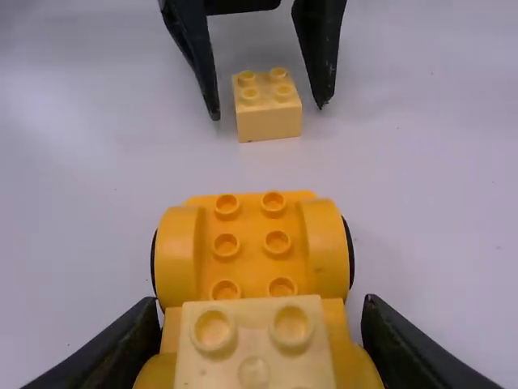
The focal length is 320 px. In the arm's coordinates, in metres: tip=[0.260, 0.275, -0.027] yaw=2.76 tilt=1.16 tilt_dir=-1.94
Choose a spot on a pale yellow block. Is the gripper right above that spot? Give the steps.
Pale yellow block: at (254, 348)
Going straight down, the gripper lands at: (262, 314)
Error right in the picture ≈ 0.000 m
Error up in the picture ≈ -0.015 m
Picture right, in the arm's axes = (cos(yaw), sin(yaw)) = (cos(2.76), sin(2.76)) = (-0.928, 0.372)
Picture up, in the arm's axes = (-sin(yaw), cos(yaw)) = (-0.372, -0.928)
Move = error right · picture right + error up · picture up = 0.000 · (-0.928, 0.372) + (-0.015) · (-0.372, -0.928) = (0.006, 0.014) m
New position = tip + move = (0.260, 0.275) + (0.006, 0.014) = (0.266, 0.289) m
Length of the move = √(0.006² + 0.014²) = 0.015 m
Lined up (within 0.02 m)? 0.015 < 0.02, so yes
